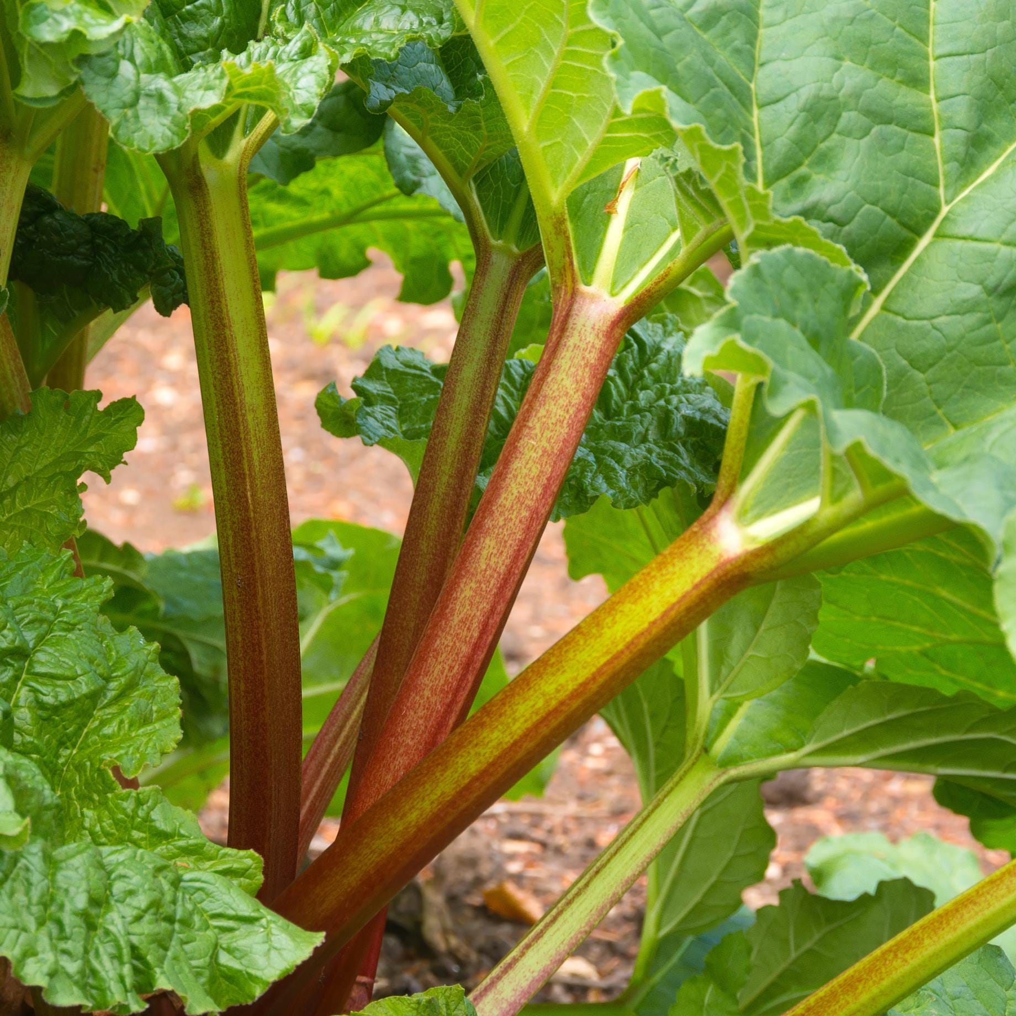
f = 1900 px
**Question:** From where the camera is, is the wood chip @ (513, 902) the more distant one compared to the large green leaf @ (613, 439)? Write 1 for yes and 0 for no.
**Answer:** 1

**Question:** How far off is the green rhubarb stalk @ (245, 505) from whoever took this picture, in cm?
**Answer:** The distance between the lens and the green rhubarb stalk @ (245, 505) is 82.5 cm.

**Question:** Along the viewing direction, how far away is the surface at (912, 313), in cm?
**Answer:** The surface at (912, 313) is at a depth of 79.6 cm.

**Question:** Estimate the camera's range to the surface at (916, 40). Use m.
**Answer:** Looking through the camera, the surface at (916, 40) is about 0.789 m away.

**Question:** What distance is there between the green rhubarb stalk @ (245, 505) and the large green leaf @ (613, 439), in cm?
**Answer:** The green rhubarb stalk @ (245, 505) and the large green leaf @ (613, 439) are 17.2 cm apart.

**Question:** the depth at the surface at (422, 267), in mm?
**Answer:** The z-distance from the camera to the surface at (422, 267) is 1104 mm.

